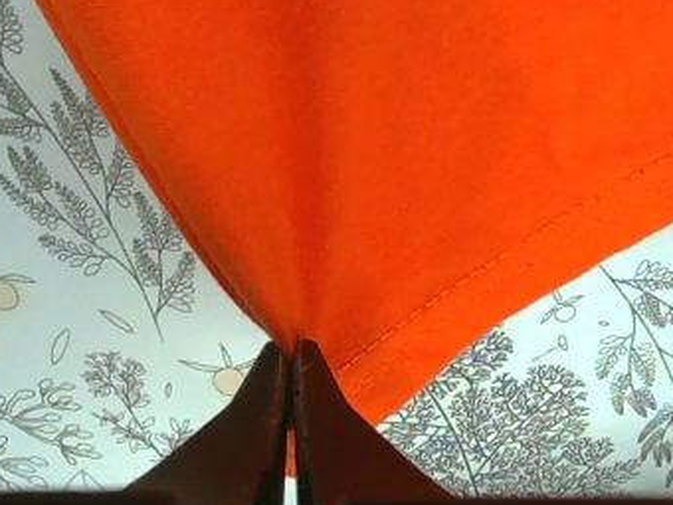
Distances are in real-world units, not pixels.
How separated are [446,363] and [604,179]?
6.3 cm

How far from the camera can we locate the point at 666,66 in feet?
0.565

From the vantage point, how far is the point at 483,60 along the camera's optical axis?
0.167 m

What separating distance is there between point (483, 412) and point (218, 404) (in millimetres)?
79

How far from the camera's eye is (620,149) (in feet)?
0.604

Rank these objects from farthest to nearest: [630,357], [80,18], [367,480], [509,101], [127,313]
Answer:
1. [630,357]
2. [127,313]
3. [509,101]
4. [80,18]
5. [367,480]

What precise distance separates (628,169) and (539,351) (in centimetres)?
5.9

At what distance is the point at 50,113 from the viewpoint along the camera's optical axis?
16.6 cm

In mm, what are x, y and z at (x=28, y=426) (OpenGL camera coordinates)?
(-90, -51, -223)

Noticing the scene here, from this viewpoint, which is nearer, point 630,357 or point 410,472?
point 410,472

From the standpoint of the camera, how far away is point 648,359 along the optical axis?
0.225 metres

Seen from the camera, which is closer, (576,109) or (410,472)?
(410,472)

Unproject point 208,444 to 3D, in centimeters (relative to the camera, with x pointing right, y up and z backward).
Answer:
(-1.5, -2.3, -9.2)

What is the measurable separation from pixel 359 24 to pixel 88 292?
0.096 m

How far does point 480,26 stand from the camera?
162 millimetres

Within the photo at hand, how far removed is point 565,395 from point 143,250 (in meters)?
0.129

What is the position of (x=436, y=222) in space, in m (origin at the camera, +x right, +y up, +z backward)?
(0.024, 0.007, -0.188)

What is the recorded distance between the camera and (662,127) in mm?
182

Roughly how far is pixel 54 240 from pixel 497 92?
0.109 metres

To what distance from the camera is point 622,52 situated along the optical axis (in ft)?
0.555

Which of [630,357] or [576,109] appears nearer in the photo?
[576,109]

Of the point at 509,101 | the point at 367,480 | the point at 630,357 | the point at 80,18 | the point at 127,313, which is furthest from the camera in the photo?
the point at 630,357

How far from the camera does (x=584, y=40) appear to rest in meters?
0.167
